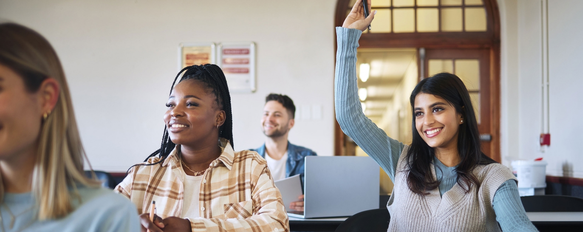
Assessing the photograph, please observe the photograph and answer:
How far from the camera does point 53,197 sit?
2.31ft

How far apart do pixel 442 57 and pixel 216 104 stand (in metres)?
3.35

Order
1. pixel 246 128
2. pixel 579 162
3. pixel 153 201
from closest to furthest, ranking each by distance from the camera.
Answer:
pixel 153 201 < pixel 579 162 < pixel 246 128

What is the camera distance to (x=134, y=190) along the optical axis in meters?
1.32

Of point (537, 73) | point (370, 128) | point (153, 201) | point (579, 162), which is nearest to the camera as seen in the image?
point (153, 201)

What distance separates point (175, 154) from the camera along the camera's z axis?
1.43m

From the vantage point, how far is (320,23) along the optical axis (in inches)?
166

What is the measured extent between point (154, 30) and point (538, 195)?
12.0 ft

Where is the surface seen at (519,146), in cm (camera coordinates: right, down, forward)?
(217, 29, 408)

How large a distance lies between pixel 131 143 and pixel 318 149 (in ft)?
6.24

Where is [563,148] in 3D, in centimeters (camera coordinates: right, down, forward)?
(201, 24, 318)

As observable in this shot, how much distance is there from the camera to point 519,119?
4.08 metres

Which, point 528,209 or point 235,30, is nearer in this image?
point 528,209

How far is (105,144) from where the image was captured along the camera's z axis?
439 cm

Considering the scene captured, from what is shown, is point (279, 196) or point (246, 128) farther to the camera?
point (246, 128)

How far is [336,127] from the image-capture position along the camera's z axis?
4.25m

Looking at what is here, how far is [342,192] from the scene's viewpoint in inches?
79.7

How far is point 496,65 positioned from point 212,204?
12.2 ft

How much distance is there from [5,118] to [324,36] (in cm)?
370

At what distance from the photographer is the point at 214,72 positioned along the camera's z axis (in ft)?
4.97

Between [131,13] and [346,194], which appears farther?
[131,13]

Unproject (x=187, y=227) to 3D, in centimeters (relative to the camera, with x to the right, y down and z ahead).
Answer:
(-27, 29, 110)

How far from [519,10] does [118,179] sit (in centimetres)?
423
